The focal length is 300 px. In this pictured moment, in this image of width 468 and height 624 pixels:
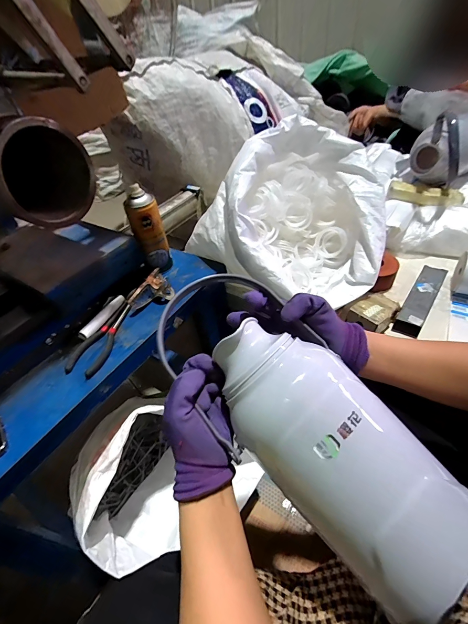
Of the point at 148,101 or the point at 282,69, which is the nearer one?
the point at 148,101

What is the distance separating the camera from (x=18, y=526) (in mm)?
449

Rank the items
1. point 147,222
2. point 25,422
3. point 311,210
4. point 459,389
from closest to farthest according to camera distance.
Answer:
point 459,389, point 25,422, point 147,222, point 311,210

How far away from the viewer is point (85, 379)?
1.633ft

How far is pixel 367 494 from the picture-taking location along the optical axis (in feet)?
0.856

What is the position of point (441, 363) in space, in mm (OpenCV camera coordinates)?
(254, 64, 373)

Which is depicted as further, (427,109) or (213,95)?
(427,109)

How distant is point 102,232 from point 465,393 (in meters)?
0.669

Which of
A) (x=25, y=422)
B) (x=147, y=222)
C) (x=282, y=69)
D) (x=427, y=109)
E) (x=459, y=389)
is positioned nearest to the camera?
(x=459, y=389)

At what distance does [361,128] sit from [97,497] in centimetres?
162.6

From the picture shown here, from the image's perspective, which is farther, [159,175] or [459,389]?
[159,175]

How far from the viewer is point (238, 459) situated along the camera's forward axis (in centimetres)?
31.4

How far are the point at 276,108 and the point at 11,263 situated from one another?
2.659 ft

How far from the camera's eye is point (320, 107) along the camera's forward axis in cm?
100.6

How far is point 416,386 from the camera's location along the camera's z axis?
38.6 centimetres

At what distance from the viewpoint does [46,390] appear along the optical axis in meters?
0.490

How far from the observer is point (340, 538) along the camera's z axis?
11.03 inches

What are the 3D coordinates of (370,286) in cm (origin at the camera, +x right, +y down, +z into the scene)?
(26.4, -4.6, 59.5)

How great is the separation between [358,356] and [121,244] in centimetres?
45.5

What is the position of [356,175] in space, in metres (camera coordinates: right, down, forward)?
(0.252, -0.279, 0.647)

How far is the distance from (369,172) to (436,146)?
28.0 cm

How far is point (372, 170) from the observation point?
0.635 m

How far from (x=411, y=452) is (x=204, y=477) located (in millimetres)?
206
